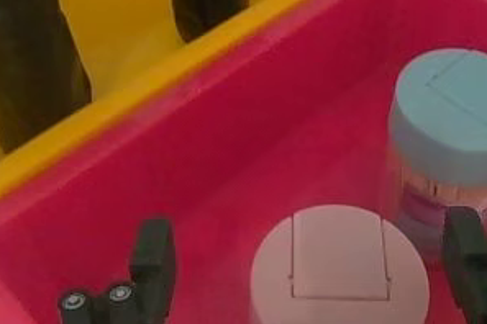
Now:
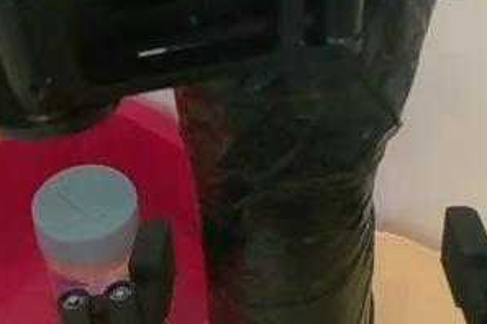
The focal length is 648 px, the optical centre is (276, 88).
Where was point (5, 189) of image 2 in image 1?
[312, 74]
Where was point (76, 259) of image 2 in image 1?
[455, 173]
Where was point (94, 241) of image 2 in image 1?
out of view
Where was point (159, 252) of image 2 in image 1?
on the gripper
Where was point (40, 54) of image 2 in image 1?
on the gripper
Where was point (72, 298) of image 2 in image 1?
on the gripper
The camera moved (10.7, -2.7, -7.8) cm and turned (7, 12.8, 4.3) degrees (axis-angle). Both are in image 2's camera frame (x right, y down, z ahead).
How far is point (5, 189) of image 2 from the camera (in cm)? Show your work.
Same point in image 1: (312, 74)
Lens distortion: small
With the camera's turn undone = (312, 74) rotated by (-7, -12.8, -4.3) degrees = (168, 157)
Shift in x = 168 - 5 = 163 px
Pixels from centre = 168 - 276 = -108 px
Depth = (focal length * move right - pixels from centre * move ahead) / shift = (648 * 10.7 - (-108) * (-7.8)) / 163 = (6933.6 - 842.4) / 163 = 6091.2 / 163 = 37.4 cm
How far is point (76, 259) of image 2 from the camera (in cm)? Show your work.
Same point in image 1: (455, 173)
Lens distortion: small
With the camera's turn undone = (455, 173) rotated by (-7, -12.8, -4.3) degrees = (317, 243)
Shift in x = 317 - 76 = 241 px
Pixels from centre = 317 - 276 = 41 px
Depth = (focal length * move right - pixels from centre * move ahead) / shift = (648 * 10.7 - 41 * (-7.8)) / 241 = (6933.6 - (-319.8)) / 241 = 7253.4 / 241 = 30.1 cm
